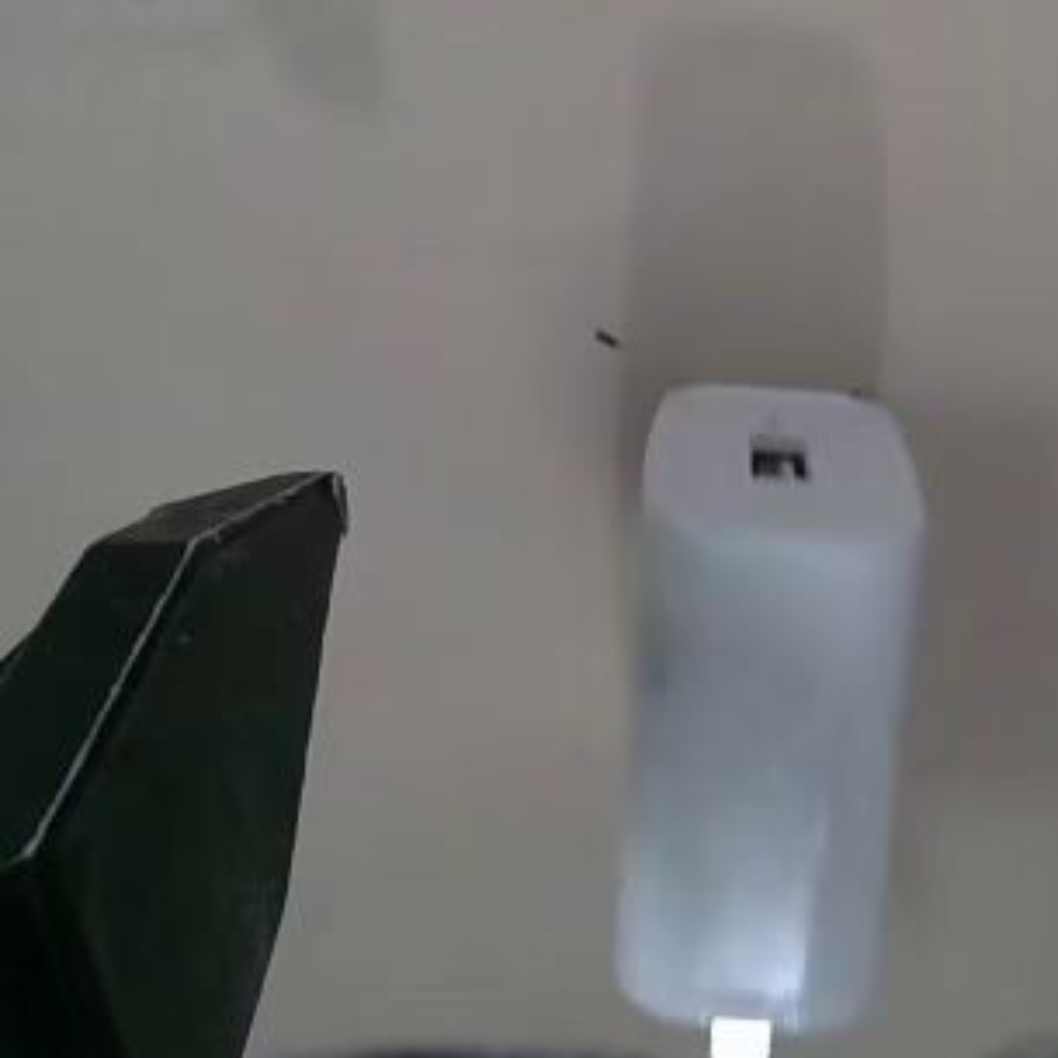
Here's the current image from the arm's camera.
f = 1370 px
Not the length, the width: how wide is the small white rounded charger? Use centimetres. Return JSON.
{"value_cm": 2.3}

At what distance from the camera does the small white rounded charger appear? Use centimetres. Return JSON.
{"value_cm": 11.2}

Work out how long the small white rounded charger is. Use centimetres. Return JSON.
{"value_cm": 5.7}

